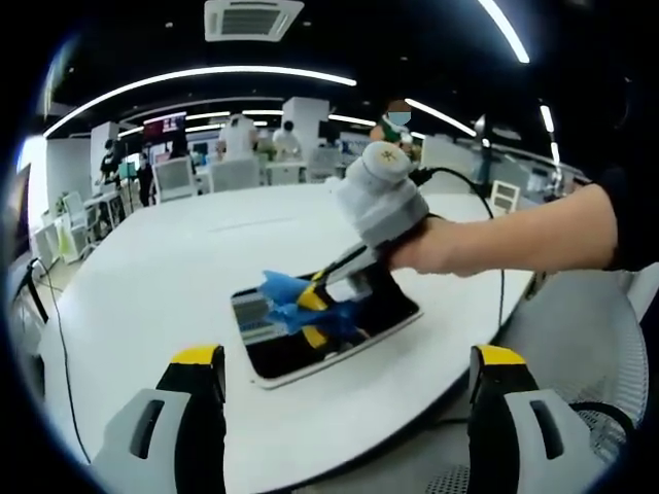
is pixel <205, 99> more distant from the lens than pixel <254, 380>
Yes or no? yes
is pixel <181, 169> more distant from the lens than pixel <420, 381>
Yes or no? yes
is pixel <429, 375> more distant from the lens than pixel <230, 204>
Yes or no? no
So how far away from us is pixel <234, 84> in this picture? 3.616 m
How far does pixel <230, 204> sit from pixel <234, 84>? 5.231 m
